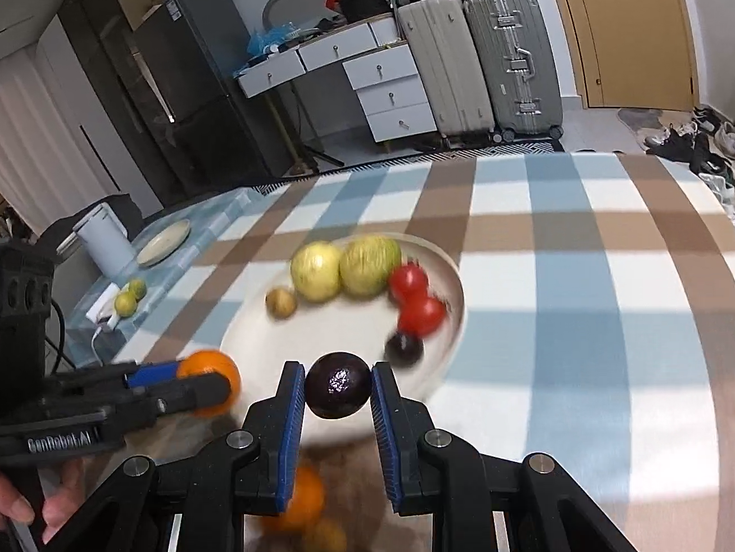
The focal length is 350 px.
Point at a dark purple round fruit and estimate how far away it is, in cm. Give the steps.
Location: (338, 386)
Edge pixels: (338, 351), (338, 419)
Apparent size = 419 - 351 = 68 px
Actual size ≈ 2.4 cm
Distance = focal length × actual size / apparent size = 350 × 2.4 / 68 = 12.4 cm
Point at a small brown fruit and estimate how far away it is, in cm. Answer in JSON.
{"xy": [326, 539], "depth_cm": 14.1}
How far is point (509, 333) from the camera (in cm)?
21.2
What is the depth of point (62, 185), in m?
2.443
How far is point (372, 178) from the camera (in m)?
0.483
